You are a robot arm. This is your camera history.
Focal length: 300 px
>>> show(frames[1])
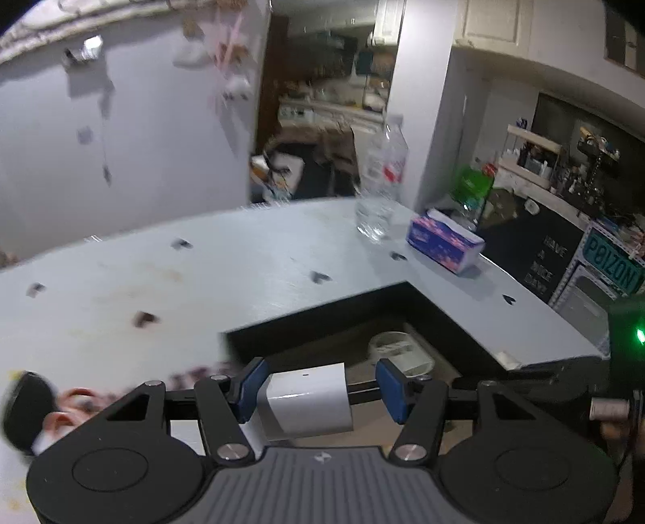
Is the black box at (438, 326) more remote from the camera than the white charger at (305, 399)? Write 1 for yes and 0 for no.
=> 1
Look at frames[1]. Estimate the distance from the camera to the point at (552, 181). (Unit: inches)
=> 42.6 inches
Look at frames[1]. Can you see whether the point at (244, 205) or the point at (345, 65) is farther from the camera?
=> the point at (345, 65)
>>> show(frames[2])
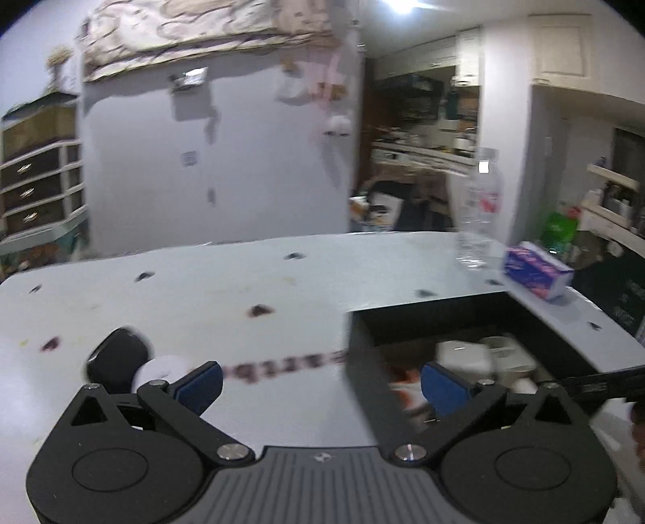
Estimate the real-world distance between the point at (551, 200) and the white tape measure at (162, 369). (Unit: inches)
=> 86.6 inches
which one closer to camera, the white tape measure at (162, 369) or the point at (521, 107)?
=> the white tape measure at (162, 369)
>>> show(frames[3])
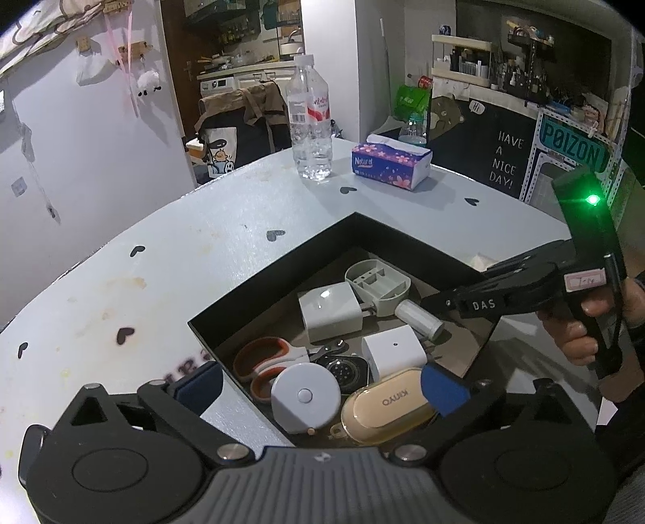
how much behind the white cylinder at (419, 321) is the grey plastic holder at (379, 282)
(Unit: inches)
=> 1.7 inches
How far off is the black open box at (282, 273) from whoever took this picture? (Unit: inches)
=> 10.2 inches
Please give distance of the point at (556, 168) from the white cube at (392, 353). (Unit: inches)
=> 54.6 inches
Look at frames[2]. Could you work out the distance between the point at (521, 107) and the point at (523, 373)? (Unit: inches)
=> 70.4 inches
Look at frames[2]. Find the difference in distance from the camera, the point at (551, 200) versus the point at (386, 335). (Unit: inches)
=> 48.3 inches
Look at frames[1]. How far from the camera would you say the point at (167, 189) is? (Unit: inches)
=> 38.8 inches
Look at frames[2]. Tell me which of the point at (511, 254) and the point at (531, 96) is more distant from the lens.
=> the point at (531, 96)
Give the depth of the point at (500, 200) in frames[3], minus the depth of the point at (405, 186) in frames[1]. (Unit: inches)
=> -53.0 inches
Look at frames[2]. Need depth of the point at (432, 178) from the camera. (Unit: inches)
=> 49.8 inches
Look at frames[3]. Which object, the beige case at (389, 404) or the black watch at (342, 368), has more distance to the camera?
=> the black watch
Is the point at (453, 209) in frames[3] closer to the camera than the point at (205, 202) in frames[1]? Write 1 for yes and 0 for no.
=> 1
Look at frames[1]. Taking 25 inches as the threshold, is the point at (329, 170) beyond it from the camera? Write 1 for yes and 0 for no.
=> 1
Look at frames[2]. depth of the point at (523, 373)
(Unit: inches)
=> 9.2 inches
